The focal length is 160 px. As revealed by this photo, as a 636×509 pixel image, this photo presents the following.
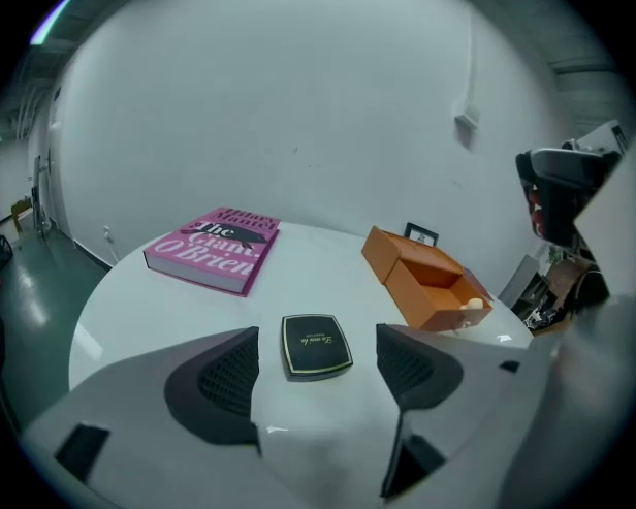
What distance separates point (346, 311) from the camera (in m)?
0.218

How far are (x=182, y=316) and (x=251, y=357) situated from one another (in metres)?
0.127

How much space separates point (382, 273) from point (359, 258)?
0.275 feet

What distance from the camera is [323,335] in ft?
0.503

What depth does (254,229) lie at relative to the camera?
28.9 cm

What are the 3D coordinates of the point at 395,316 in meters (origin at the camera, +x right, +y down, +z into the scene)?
(0.128, 0.102, 0.231)

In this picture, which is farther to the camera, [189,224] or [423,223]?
[423,223]

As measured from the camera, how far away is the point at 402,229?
1.735 feet

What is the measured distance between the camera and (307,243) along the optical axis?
14.94 inches

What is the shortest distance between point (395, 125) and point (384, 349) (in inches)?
22.73

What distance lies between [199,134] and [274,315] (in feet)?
2.038

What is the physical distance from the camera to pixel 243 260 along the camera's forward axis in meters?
0.201

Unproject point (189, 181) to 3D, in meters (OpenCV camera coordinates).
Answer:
(-0.469, -0.269, 0.440)

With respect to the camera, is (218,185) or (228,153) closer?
(228,153)

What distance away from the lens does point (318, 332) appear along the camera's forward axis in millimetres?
154

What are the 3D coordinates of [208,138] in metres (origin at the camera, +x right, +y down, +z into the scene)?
(-0.364, -0.385, 0.380)

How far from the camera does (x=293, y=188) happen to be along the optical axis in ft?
1.538

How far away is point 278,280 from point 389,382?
0.200 meters

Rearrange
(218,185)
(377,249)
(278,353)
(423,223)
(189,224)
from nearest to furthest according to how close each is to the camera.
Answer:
(278,353), (189,224), (377,249), (218,185), (423,223)

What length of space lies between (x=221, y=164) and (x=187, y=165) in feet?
0.495

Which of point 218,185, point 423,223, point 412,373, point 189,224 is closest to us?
point 412,373

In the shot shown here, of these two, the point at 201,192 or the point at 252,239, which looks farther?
the point at 201,192

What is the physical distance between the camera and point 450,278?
330 mm
